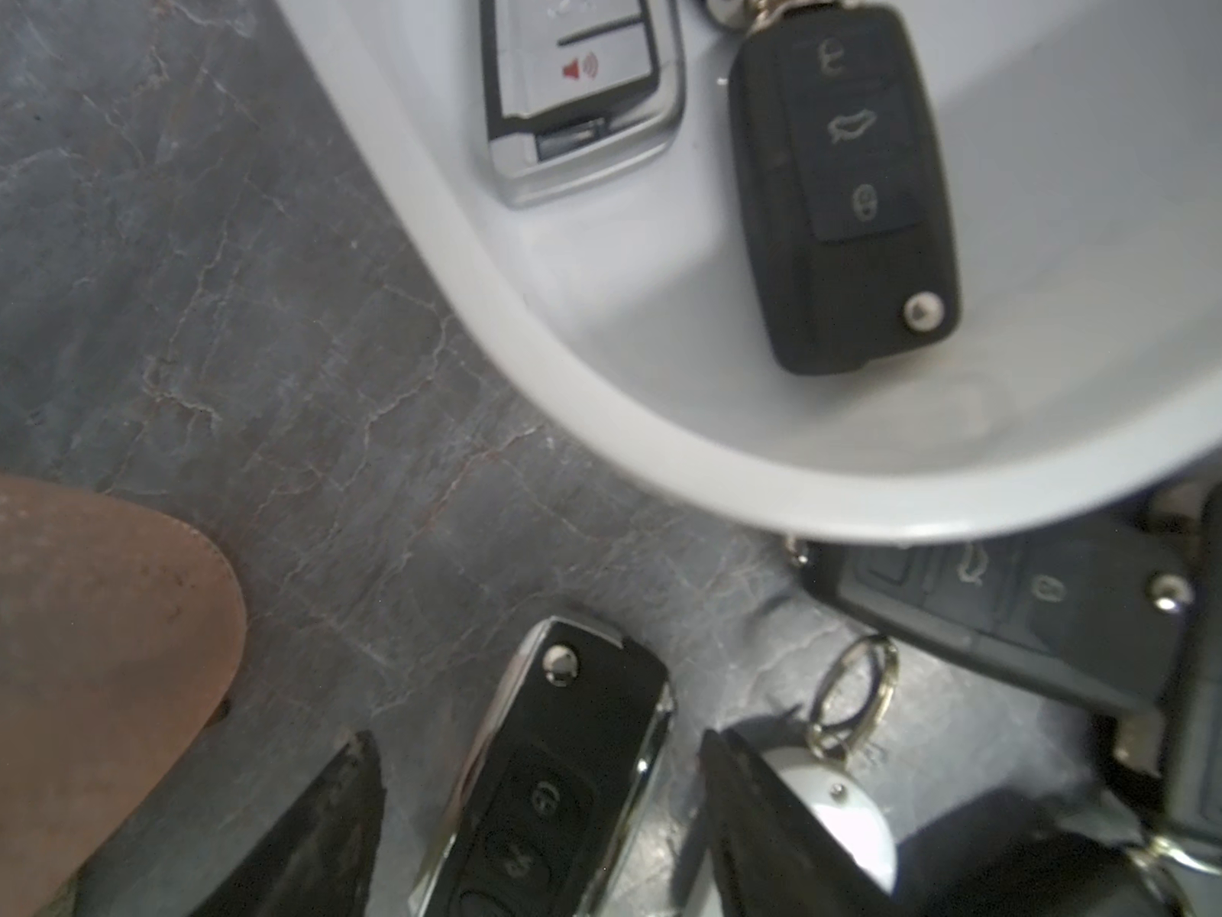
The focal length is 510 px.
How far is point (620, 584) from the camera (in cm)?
11.3
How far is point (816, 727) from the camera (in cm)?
11.0
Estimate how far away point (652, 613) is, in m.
0.112
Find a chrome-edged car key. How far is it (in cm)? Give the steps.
Pixel: (544, 810)
Edges: (469, 754), (636, 823)
Apparent span = √((636 - 469)² + (823 - 754)²) = 181 px
Physical span ≈ 3.3 cm
Distance from the camera = focal length · physical span / apparent span = 510 · 3.3 / 181 = 9.3 cm
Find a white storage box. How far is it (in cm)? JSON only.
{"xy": [1105, 106], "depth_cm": 10.7}
